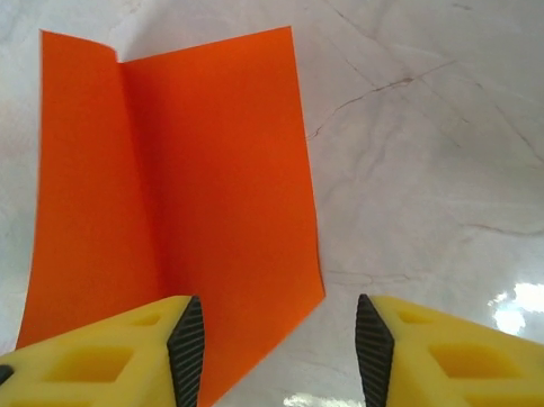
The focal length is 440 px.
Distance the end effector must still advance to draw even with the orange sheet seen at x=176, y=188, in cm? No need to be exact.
Roughly 10 centimeters.
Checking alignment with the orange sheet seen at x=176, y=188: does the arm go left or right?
Left!
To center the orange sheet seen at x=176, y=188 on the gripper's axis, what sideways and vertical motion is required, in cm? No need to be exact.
Left 4 centimeters, then down 3 centimeters.
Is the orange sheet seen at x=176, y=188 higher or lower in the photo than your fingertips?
Higher.
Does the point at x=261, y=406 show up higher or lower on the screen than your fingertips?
Lower.
